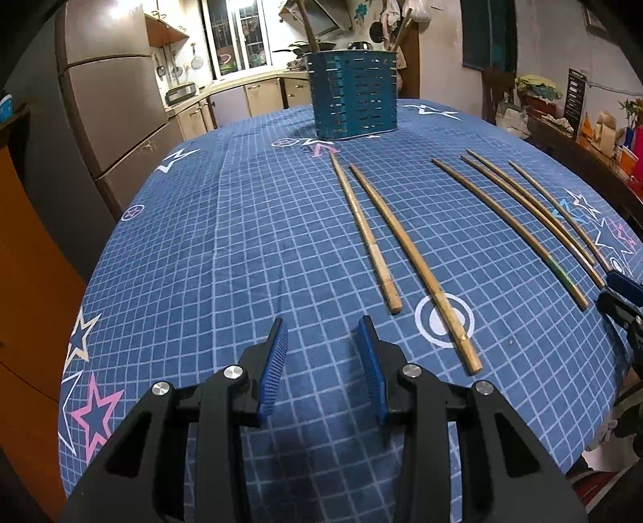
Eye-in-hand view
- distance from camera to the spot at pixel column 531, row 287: 12.9cm
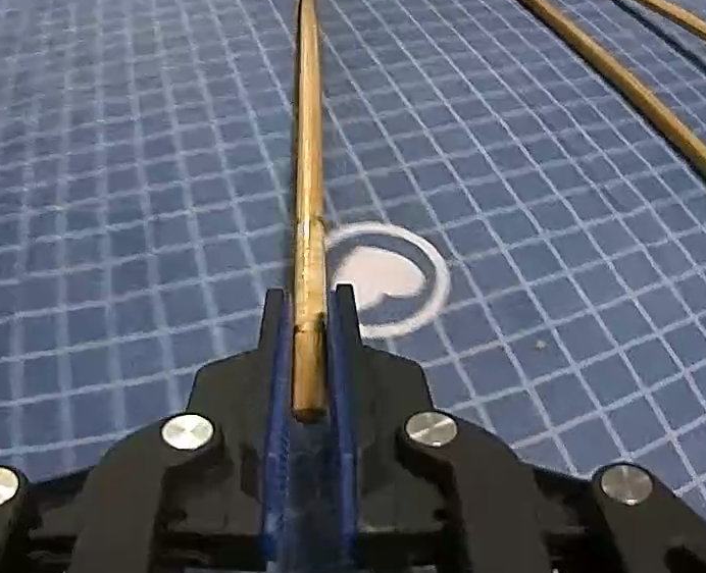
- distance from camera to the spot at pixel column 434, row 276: 16.0cm
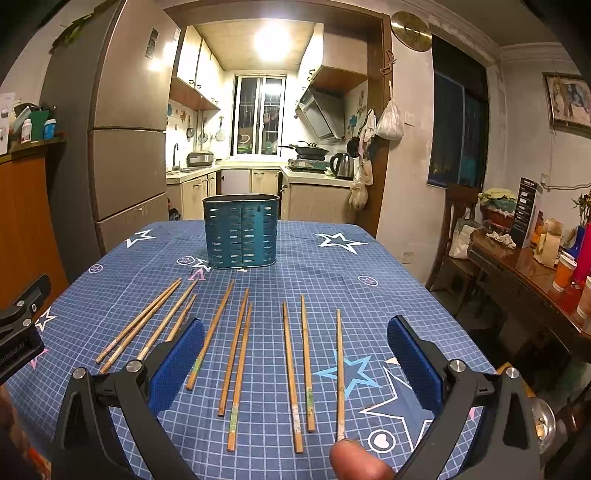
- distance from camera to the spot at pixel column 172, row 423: 15.2cm
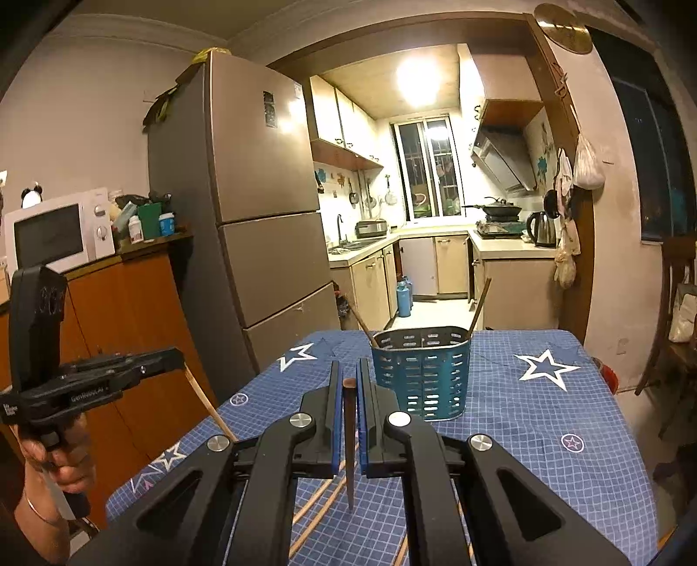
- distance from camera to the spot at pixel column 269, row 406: 49.3cm
